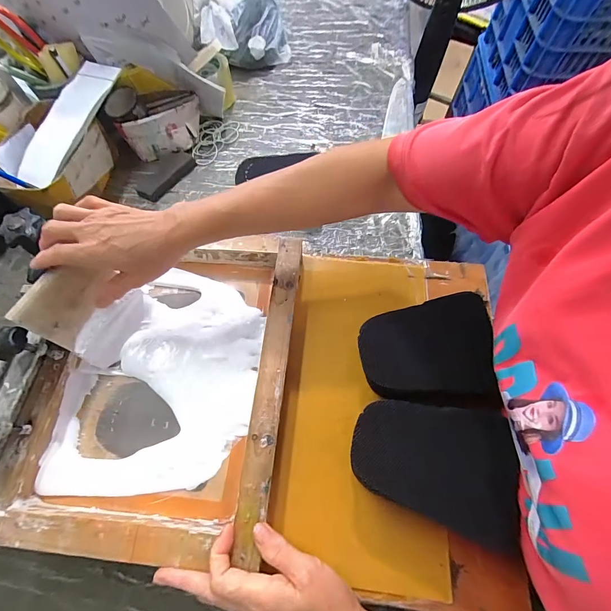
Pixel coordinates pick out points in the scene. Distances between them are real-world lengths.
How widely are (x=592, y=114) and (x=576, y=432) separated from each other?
0.610ft

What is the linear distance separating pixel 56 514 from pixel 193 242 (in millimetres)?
286

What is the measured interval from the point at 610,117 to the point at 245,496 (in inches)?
14.85

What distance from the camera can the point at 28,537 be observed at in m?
0.27

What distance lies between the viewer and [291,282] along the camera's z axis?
38.3cm

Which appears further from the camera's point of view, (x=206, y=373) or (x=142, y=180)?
(x=142, y=180)

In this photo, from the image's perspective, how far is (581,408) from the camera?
19.7cm

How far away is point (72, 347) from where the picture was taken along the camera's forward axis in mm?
325

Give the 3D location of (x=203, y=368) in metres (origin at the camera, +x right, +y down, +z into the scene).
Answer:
(-0.120, 0.073, 0.362)

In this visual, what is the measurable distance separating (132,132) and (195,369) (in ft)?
1.48

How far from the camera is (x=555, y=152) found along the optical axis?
21.4cm

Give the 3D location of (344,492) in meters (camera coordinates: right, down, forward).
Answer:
(0.038, 0.188, 0.320)

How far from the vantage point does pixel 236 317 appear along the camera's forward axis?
39.2 cm

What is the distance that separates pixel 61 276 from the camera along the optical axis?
1.006ft

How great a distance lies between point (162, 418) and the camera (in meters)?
0.34

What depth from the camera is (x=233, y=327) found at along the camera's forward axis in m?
0.39

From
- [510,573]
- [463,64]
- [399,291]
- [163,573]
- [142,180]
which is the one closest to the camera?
[163,573]

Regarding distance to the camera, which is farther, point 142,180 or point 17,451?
point 142,180

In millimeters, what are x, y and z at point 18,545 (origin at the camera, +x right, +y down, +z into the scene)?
(-259, 216, 269)

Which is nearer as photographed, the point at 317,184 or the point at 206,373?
the point at 317,184

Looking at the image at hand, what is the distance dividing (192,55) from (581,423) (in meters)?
0.72

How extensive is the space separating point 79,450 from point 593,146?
50.0cm

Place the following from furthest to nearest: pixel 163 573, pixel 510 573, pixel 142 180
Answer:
pixel 142 180, pixel 510 573, pixel 163 573
